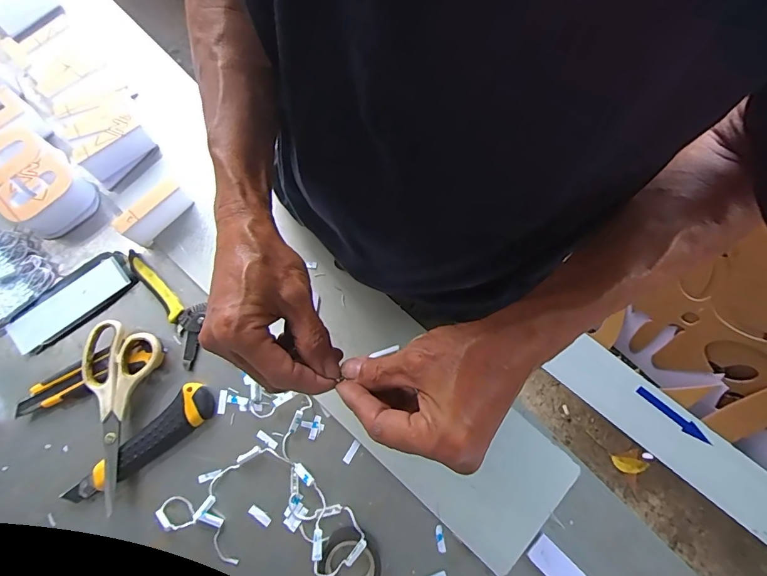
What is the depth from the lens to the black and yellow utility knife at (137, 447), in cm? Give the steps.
Edges: (76, 503), (206, 386)
Actual size across the line of sight ≈ 18.3 cm
Size in the image = √((206 − 76)² + (503 − 386)²) = 175 px
Focal length ≈ 420 px
Depth = focal length × actual size ÷ size in the image = 420 × 18.3 ÷ 175 = 43.9 cm
